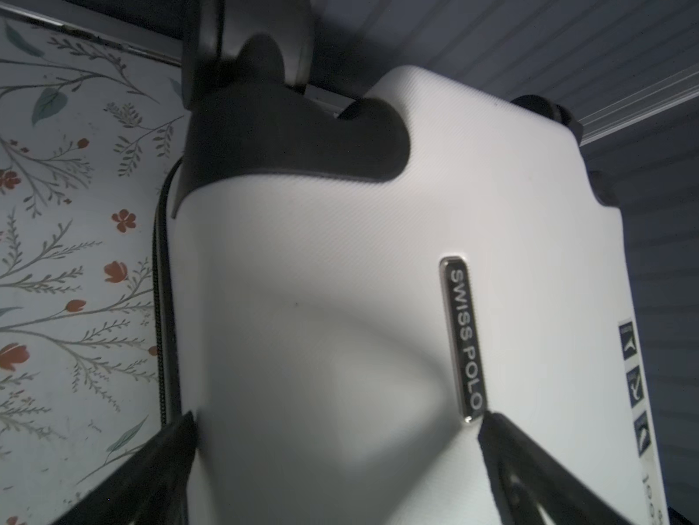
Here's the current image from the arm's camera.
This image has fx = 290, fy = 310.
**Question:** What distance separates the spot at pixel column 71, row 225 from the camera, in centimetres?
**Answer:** About 21.2 centimetres from the camera.

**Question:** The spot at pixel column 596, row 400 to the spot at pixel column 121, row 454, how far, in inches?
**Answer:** It comes to 12.1 inches.

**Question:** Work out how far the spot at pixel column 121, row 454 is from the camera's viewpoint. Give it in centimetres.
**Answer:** Estimated at 20.7 centimetres.

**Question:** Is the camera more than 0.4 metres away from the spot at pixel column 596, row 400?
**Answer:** No

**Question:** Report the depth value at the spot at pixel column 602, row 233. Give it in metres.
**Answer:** I'd estimate 0.187 metres.

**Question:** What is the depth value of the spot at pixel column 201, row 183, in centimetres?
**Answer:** Approximately 8.8 centimetres.

